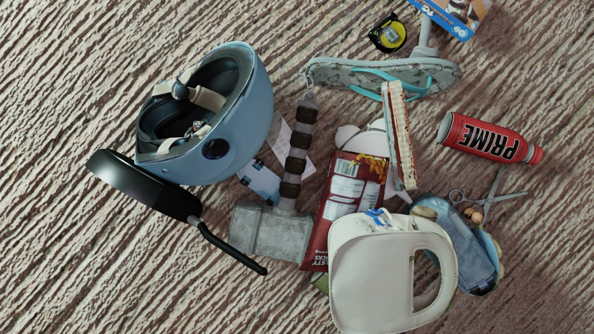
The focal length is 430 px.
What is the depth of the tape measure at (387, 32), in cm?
77.6
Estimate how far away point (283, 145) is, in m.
0.796
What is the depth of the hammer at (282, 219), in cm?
74.0
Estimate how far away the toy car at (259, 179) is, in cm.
79.5
